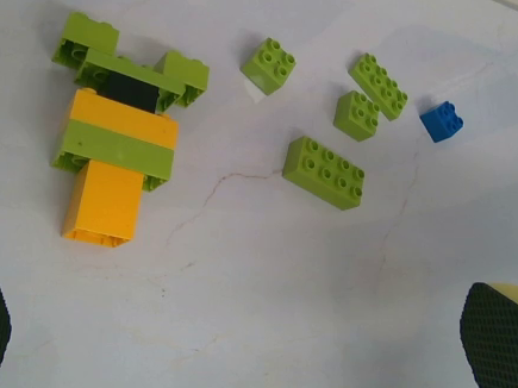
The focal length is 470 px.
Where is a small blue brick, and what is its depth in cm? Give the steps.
Location: (442, 121)
Endpoints: (426, 131), (456, 113)
Size in the image = sqrt((456 - 426)^2 + (131 - 113)^2) = 35 px
Physical size ≈ 3.5 cm
Distance from the camera = focal length * physical size / size in the image = 470 * 3.5 / 35 = 47.0 cm
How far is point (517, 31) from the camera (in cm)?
66.5
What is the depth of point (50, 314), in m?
0.243
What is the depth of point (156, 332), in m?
0.268
